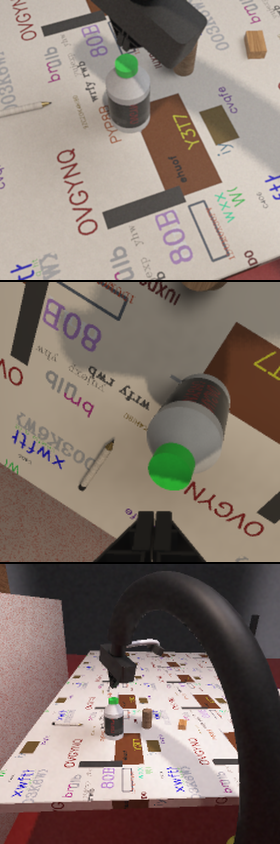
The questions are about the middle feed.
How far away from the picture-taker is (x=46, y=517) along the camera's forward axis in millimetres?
670

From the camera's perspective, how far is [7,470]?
0.722 metres

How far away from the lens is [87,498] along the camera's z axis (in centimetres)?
42.2

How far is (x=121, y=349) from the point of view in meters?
0.292

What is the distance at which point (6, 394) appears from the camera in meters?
0.387

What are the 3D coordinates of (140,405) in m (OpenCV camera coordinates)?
(0.002, -0.021, 0.315)

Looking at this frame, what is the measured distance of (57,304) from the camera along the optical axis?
0.297 meters

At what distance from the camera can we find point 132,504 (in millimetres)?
393

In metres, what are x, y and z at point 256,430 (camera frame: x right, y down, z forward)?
(0.126, 0.009, 0.275)

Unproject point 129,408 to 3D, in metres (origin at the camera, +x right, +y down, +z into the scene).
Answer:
(-0.011, -0.017, 0.323)

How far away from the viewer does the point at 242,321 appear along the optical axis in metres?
0.234

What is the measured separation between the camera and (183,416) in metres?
0.192
